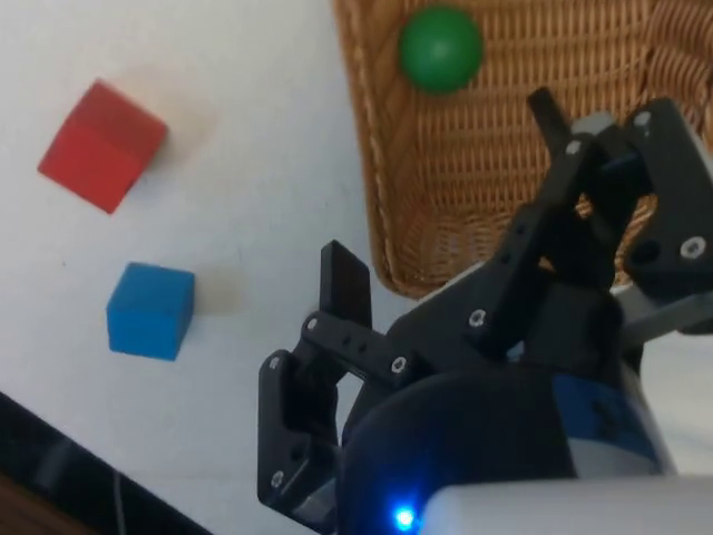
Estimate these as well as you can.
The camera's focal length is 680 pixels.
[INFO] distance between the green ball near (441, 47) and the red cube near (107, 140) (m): 0.196
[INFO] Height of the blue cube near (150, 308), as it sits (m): 0.050
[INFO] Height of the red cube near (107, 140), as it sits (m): 0.049
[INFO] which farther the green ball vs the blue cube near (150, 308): blue cube
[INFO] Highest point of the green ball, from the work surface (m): 0.058
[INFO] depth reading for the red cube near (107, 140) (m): 0.389
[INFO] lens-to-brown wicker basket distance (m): 0.423
